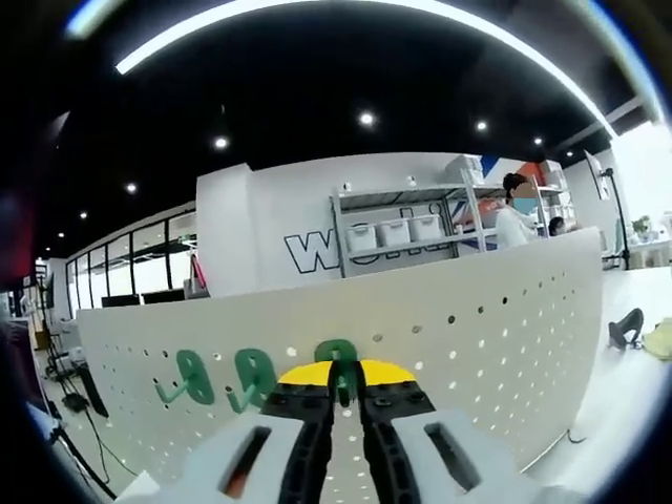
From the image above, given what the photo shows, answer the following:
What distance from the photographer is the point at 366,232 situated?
2065mm

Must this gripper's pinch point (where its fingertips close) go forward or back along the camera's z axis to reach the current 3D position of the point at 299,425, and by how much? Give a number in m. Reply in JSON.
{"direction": "back", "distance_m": 0.073}

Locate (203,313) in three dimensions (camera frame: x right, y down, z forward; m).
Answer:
(-0.088, 0.036, 0.119)

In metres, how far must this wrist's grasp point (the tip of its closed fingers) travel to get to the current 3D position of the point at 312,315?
0.022

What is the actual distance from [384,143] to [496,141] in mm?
2074

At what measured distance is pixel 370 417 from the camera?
0.055 metres

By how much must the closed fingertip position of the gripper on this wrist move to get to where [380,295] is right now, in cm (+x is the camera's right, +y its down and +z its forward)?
(2.5, -2.8, 0.1)

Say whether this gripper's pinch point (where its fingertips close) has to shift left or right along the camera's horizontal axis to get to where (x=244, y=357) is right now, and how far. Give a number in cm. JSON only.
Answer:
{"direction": "left", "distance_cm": 5.8}

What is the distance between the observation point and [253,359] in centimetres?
11.9

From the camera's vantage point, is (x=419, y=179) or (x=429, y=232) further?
(x=419, y=179)

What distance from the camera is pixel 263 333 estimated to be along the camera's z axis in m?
0.120

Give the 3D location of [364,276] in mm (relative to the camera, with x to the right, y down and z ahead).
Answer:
(13, 11, 126)

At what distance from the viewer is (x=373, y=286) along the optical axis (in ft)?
0.412

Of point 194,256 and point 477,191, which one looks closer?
point 194,256

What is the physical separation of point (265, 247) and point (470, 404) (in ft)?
8.650

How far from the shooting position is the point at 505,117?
2172 mm

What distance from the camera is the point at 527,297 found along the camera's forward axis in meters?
0.133

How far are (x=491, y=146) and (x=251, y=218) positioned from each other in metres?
3.964

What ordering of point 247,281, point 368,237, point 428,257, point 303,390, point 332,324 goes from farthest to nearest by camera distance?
1. point 428,257
2. point 247,281
3. point 368,237
4. point 332,324
5. point 303,390

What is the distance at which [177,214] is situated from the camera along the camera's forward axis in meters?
2.915

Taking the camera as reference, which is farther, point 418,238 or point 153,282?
point 153,282

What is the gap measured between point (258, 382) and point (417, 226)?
2133mm

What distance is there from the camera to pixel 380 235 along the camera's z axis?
2.133 metres

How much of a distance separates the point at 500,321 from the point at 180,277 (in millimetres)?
3791

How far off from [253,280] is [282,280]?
1.243ft

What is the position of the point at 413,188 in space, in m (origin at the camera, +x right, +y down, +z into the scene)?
(0.737, -0.708, 2.133)

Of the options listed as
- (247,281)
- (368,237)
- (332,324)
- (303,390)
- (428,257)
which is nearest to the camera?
(303,390)
